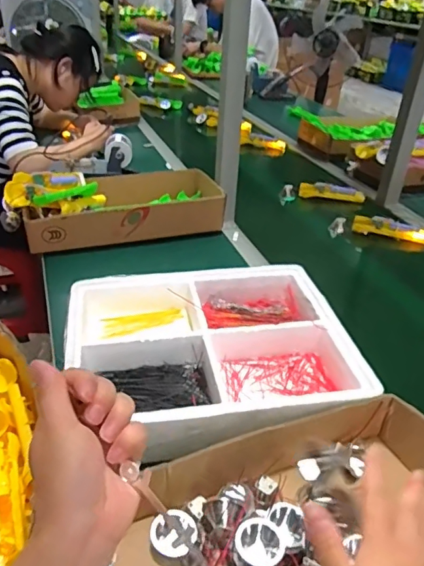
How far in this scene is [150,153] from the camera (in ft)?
5.125

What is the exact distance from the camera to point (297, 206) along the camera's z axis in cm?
131.0

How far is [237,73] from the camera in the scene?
3.117 ft

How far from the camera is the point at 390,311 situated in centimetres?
130.5

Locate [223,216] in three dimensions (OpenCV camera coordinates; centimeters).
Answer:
(2.2, -14.0, 107.0)

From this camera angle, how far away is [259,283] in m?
0.820

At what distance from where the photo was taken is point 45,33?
139.8 centimetres

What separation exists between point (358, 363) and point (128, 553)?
355 mm

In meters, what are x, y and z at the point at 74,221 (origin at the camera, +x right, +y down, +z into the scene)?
(-0.272, -0.118, 0.956)

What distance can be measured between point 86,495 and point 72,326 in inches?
16.95

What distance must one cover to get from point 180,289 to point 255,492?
14.08 inches

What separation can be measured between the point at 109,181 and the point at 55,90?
505 mm

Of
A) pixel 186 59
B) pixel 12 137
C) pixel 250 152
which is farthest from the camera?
pixel 186 59

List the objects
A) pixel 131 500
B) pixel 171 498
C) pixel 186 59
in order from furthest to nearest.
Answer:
pixel 186 59, pixel 171 498, pixel 131 500

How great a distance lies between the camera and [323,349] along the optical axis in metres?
0.714

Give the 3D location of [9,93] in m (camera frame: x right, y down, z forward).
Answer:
(-0.547, -0.505, 1.319)

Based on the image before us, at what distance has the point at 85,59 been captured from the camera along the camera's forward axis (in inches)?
57.00

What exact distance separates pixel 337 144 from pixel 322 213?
27.8 centimetres

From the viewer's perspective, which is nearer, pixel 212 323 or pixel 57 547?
pixel 57 547

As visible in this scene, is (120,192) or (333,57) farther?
(333,57)

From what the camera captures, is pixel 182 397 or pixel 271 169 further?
pixel 271 169

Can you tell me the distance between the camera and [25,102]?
135.1 cm

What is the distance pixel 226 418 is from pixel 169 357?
0.159 metres
